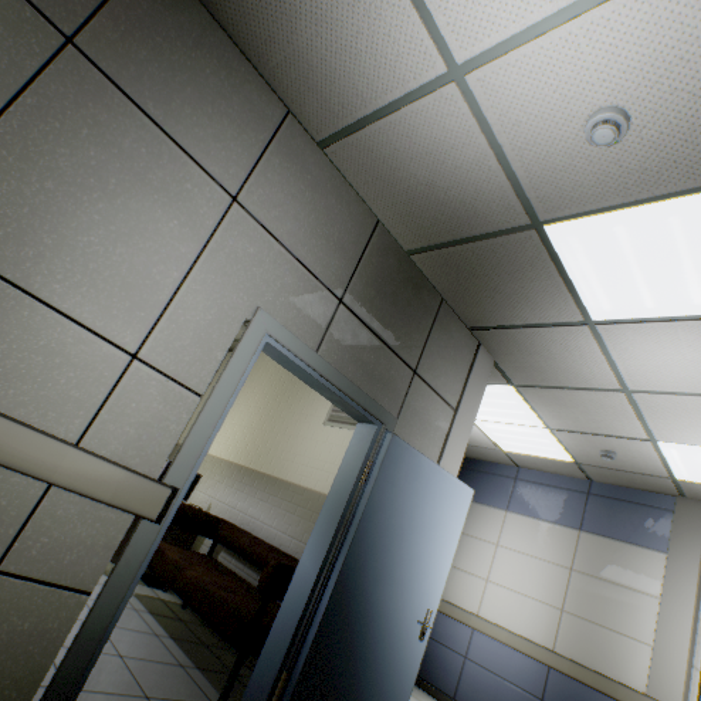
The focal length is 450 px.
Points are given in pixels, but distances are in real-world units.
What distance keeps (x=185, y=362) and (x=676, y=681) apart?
574 cm

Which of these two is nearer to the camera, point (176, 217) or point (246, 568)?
point (176, 217)

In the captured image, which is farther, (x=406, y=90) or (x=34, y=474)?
(x=406, y=90)

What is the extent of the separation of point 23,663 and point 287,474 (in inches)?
127

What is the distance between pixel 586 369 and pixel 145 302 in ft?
11.2

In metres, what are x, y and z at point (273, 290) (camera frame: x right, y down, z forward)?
(-0.45, -0.35, 2.64)

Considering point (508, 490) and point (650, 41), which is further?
point (508, 490)

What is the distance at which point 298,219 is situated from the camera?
277 centimetres

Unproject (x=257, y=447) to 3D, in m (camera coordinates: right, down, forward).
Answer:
(-1.16, 1.21, 5.55)

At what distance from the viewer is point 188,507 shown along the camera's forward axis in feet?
15.4

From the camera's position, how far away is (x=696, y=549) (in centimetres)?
505

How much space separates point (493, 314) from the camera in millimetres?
3685

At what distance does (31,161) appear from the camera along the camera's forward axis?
6.01 ft

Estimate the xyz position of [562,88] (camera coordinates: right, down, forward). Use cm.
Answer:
(91, -112, 204)

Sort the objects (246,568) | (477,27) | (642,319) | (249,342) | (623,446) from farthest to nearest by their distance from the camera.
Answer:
(623,446) → (246,568) → (642,319) → (249,342) → (477,27)

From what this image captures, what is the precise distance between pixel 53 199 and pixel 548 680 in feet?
21.6

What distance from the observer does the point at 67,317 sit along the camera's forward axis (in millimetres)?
1906

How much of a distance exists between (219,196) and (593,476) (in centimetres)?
576

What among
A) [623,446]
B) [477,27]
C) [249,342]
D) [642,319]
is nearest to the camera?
[477,27]

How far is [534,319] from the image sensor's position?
3537mm

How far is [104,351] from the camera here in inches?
78.9

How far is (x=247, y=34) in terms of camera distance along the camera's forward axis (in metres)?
2.39

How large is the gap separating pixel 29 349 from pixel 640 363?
12.7ft
